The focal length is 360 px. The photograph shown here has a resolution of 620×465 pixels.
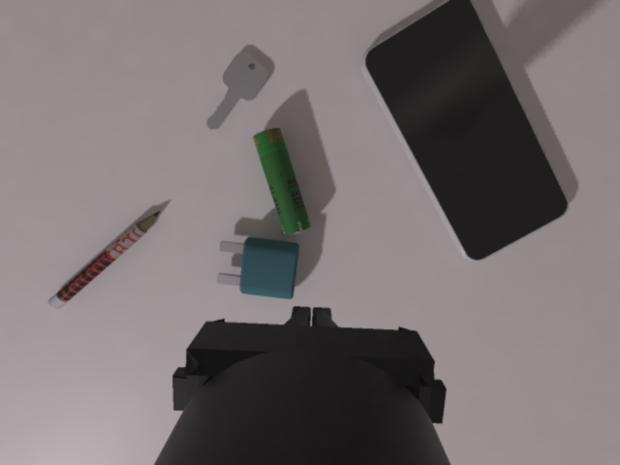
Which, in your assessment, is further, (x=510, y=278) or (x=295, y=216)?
(x=510, y=278)

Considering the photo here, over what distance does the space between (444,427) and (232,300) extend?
181mm

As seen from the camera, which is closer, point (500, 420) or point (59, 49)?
point (59, 49)

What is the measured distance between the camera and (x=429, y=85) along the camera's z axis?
0.22 metres

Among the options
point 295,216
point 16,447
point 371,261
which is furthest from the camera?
point 16,447

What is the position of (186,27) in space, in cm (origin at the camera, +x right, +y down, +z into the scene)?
(-7.7, -12.8, 22.5)

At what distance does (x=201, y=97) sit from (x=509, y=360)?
27.6cm

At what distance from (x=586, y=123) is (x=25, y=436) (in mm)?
452

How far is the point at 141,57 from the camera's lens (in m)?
0.23

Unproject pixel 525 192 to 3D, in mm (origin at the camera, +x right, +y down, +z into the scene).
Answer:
(137, -26, 229)

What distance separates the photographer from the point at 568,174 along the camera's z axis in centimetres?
23.5

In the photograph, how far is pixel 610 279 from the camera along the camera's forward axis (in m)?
0.25

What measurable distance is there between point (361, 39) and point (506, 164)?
119mm

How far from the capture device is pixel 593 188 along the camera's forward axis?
0.24 m

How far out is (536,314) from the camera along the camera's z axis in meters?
0.25

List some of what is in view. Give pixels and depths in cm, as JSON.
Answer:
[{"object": "pen", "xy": [101, 262], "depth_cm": 24.0}, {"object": "charger", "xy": [263, 267], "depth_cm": 23.1}, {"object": "battery", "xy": [282, 180], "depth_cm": 22.1}, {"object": "phone", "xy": [465, 129], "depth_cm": 22.4}, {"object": "key", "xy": [239, 85], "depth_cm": 22.7}]

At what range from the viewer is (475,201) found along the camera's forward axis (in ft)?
0.76

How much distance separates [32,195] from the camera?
0.24 m
